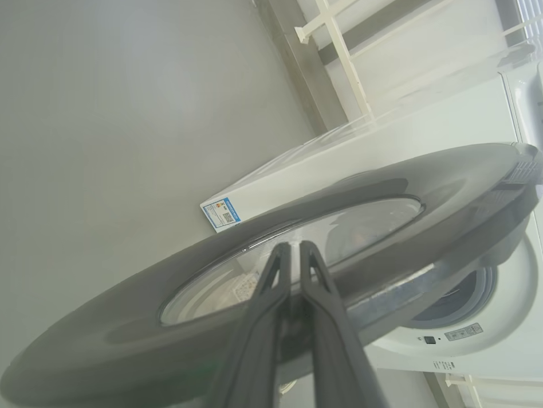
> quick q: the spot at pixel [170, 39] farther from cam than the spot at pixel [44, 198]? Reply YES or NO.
YES
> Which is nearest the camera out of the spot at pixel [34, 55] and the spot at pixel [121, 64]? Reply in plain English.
The nearer one is the spot at pixel [34, 55].
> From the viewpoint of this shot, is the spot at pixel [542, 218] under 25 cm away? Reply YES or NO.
NO
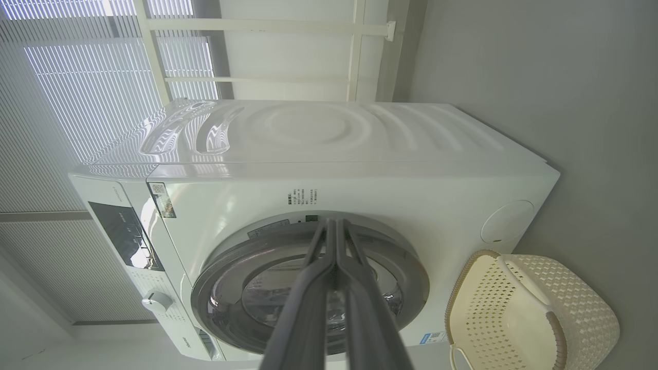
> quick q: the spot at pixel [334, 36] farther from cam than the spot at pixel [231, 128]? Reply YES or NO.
YES
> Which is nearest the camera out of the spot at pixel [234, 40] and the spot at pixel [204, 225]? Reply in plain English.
The nearer one is the spot at pixel [204, 225].
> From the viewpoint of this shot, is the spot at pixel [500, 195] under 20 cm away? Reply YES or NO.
NO
